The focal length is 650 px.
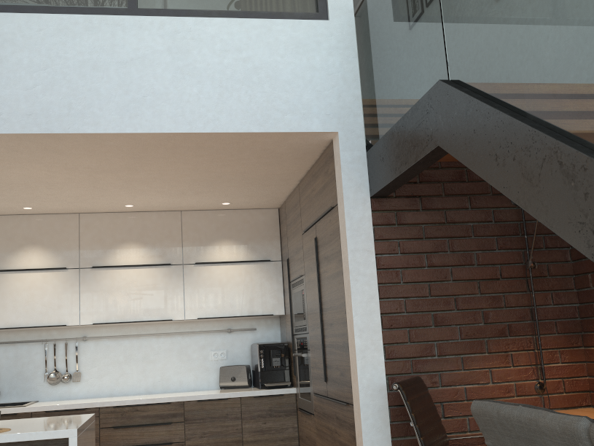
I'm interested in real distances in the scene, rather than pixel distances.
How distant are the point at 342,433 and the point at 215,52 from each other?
236 cm

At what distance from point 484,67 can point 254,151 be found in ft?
6.06

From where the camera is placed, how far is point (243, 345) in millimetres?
5795

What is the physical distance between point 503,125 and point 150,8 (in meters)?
2.34

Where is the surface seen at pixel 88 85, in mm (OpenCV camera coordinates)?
(-1154, -760, 3537)

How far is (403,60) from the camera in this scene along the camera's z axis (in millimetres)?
3288

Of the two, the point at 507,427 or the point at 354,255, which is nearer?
the point at 507,427

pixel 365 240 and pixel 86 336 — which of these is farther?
pixel 86 336

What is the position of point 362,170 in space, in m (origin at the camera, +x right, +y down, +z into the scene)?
(0.38, -0.30, 3.75)

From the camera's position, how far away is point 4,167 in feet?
13.1

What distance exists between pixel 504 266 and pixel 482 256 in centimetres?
14

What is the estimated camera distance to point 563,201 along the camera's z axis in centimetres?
194

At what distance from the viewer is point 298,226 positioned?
496 centimetres

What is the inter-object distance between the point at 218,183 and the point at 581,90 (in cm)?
317

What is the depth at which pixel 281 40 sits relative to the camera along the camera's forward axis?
3811mm

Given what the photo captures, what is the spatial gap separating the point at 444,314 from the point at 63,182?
106 inches

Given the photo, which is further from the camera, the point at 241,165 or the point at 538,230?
the point at 241,165

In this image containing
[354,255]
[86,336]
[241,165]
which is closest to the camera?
[354,255]

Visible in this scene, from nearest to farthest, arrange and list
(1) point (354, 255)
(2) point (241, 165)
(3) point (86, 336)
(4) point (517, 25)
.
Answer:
(4) point (517, 25) < (1) point (354, 255) < (2) point (241, 165) < (3) point (86, 336)

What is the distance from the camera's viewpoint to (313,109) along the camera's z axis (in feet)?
12.4

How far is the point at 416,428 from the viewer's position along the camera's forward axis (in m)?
3.06

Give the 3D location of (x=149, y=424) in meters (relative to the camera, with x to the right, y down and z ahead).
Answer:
(-1.15, 1.57, 4.98)

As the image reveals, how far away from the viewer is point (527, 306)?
12.5ft
